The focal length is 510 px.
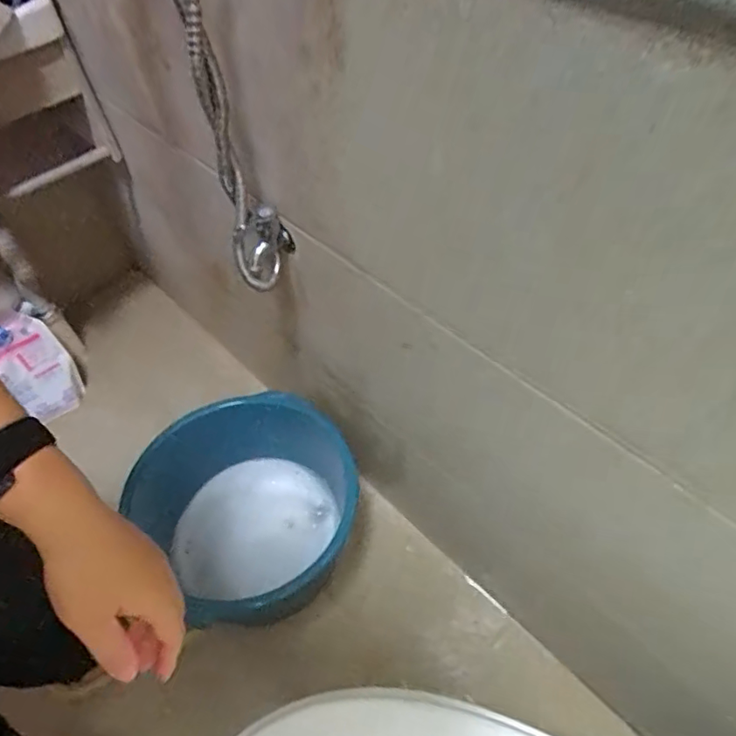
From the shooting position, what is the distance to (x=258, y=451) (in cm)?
99.3

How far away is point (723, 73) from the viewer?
0.782 feet

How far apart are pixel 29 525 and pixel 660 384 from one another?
44.2 cm

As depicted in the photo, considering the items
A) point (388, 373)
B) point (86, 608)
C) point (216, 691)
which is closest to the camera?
point (86, 608)

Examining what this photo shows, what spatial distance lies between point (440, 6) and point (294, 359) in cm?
63.3

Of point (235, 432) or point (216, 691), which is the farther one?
point (235, 432)

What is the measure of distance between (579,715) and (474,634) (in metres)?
0.19

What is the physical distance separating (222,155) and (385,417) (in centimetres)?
44.3

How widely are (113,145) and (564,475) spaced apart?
941 millimetres

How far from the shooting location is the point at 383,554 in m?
0.96

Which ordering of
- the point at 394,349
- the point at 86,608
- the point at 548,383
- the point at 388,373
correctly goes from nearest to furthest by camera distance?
1. the point at 86,608
2. the point at 548,383
3. the point at 394,349
4. the point at 388,373

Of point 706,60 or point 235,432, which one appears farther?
point 235,432

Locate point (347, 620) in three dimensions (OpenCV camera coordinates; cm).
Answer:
(-3.7, 45.0, 91.6)

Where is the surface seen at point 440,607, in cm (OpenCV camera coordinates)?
(12.8, 42.4, 91.0)

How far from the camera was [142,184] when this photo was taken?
3.197 ft

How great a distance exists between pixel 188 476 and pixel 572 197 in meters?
0.89

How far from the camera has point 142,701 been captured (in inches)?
32.05

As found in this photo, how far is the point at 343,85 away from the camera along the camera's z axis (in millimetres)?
442

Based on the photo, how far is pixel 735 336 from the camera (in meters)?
0.32

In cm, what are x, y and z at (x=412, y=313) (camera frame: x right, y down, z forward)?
(4.8, -5.9, 55.3)

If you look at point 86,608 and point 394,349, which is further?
point 394,349

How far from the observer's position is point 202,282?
1.07 meters

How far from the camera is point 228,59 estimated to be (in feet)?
1.68
